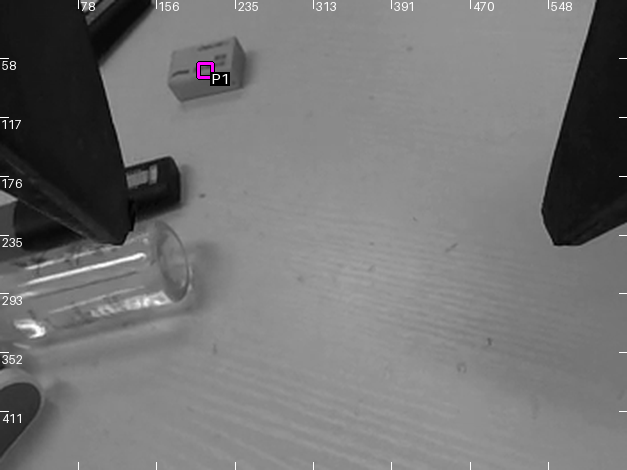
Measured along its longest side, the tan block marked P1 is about 3.8 cm.
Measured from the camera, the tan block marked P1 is 31.3 cm away.
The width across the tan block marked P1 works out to 2.4 cm.
